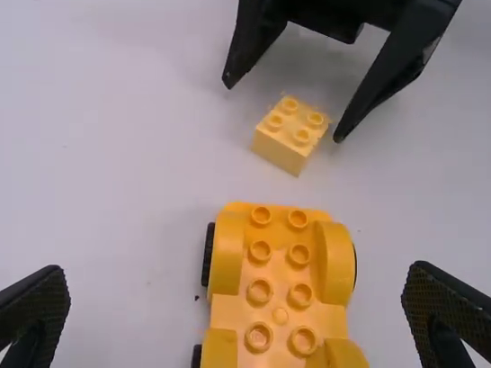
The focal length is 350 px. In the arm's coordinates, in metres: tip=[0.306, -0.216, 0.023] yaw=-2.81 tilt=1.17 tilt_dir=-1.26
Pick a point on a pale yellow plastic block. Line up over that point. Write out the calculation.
Pale yellow plastic block: at (288, 134)
Spot straight below the gripper: (231, 325)
Error right in the image ≈ 0.030 m
Error up in the image ≈ 0.096 m
Image right, in the arm's axes = (cos(yaw), sin(yaw)) = (cos(-2.81), sin(-2.81)) = (-0.946, -0.326)
Image up, in the arm's axes = (-sin(yaw), cos(yaw)) = (0.326, -0.946)
Move = error right × image right + error up × image up = 0.030 × (-0.946, -0.326) + 0.096 × (0.326, -0.946) = (0.003, -0.101) m
New position = tip + move = (0.306, -0.216) + (0.003, -0.101) = (0.309, -0.317) m
Distance to move = √(0.003² + (-0.101)²) = 0.101 m
Lined up before the move (within 0.02 m)? 0.101 ≥ 0.02, so no
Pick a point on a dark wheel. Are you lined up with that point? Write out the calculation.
Dark wheel: at (208, 248)
Spot straight below the gripper: (231, 325)
Error right in the image ≈ -0.009 m
Error up in the image ≈ 0.029 m
Image right, in the arm's axes = (cos(yaw), sin(yaw)) = (cos(-2.81), sin(-2.81)) = (-0.946, -0.326)
Image up, in the arm's axes = (-sin(yaw), cos(yaw)) = (0.326, -0.946)
Move = error right × image right + error up × image up = -0.009 × (-0.946, -0.326) + 0.029 × (0.326, -0.946) = (0.018, -0.025) m
New position = tip + move = (0.306, -0.216) + (0.018, -0.025) = (0.324, -0.241) m
Distance to move = √(0.018² + (-0.025)²) = 0.031 m
Lined up (within 0.02 m)? 0.031 ≥ 0.02, so no
